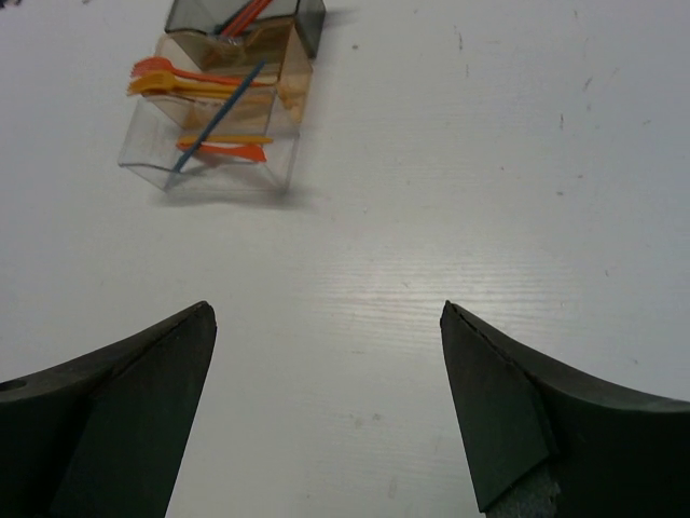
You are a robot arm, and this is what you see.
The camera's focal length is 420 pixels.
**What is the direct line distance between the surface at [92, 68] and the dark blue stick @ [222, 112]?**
31.6 cm

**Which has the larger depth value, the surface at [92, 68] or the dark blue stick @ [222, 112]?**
the surface at [92, 68]

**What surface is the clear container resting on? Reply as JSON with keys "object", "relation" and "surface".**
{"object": "clear container", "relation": "on", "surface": "white tabletop"}

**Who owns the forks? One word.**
Unknown

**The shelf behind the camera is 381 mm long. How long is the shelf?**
The shelf is 381 mm long.

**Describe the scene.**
A pale, scuffed surface fills most of the view, with two dark gripper fingers reaching in from the bottom corners. Near the top left are see-through compartments holding colorful plastic utensils and thin sticks. The rest of the surface is mostly empty.

